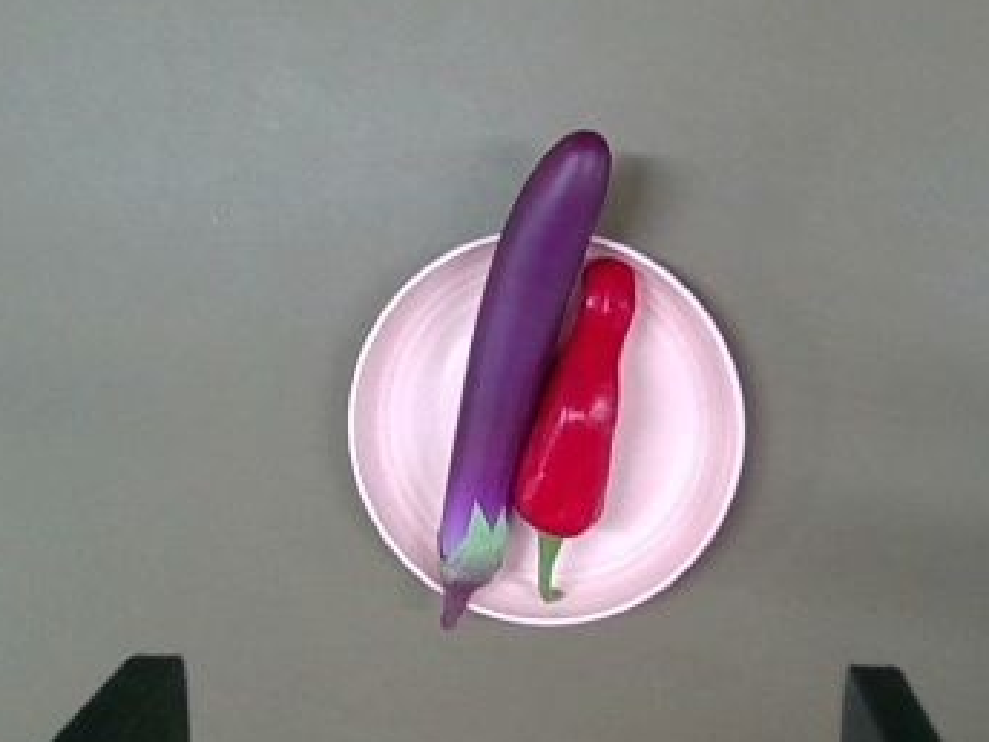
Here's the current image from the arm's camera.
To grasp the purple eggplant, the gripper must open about 0.037 m.
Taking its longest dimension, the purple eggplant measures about 0.238 m.
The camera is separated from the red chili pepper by 0.523 m.
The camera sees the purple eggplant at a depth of 0.507 m.
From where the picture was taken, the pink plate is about 0.565 m away.
